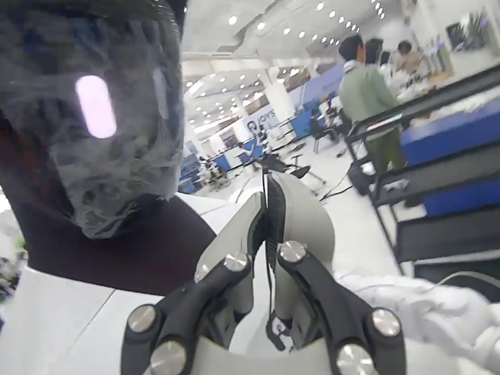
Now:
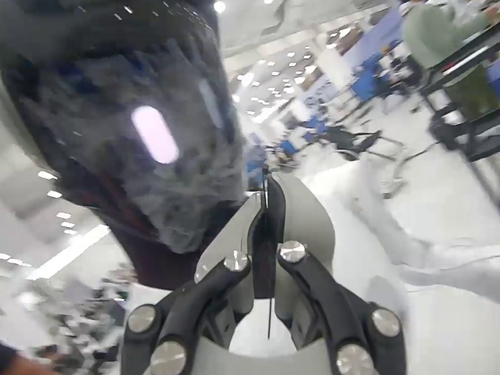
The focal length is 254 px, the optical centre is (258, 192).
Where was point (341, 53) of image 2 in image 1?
[287, 90]
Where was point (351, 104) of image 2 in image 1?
[288, 137]
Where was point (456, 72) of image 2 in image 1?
[376, 130]
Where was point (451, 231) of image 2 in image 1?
[352, 264]
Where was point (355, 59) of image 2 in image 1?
[298, 98]
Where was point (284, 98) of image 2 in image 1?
[228, 115]
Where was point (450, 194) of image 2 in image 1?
[355, 232]
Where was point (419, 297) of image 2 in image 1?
hidden
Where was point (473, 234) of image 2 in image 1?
[369, 269]
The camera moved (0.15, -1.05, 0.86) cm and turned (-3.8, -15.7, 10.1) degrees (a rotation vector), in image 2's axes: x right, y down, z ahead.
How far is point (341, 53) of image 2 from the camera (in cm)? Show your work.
Same point in image 1: (287, 90)
Lens distortion: small
Corrected for the turn = (287, 90) rotated by (3.8, 15.7, -10.1) degrees = (341, 52)
Parallax in y = 52 - 53 = -1 px, too small to triangulate
Depth ≈ 535.1 cm
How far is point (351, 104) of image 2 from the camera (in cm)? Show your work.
Same point in image 1: (288, 137)
Lens distortion: small
Corrected for the turn = (288, 137) rotated by (3.8, 15.7, -10.1) degrees = (351, 103)
Parallax in y = 103 - 104 = -1 px, too small to triangulate
Depth ≈ 509.8 cm
